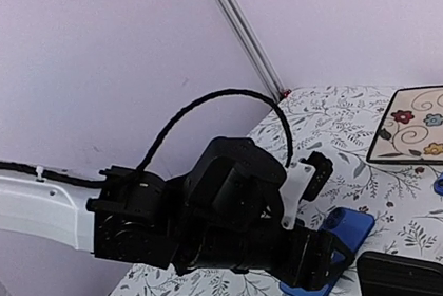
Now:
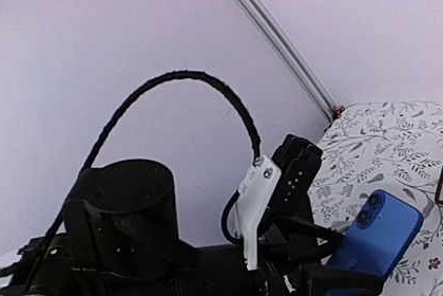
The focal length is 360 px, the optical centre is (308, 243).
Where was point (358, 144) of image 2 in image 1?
[300, 119]
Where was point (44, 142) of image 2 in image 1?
[14, 87]
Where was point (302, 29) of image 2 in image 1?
[261, 14]
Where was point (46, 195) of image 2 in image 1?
[9, 138]
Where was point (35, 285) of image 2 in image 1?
moved
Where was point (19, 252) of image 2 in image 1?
moved
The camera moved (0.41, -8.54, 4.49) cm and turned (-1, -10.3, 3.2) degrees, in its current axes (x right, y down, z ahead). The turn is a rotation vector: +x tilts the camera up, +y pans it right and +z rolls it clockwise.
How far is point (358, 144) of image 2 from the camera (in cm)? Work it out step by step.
Match in image 1: (300, 119)
Lens distortion: too large to triangulate
Depth by eye ≈ 67.6 cm
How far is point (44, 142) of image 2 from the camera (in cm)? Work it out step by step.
Match in image 1: (14, 87)
Lens distortion: too large to triangulate
Depth by eye ≈ 48.9 cm
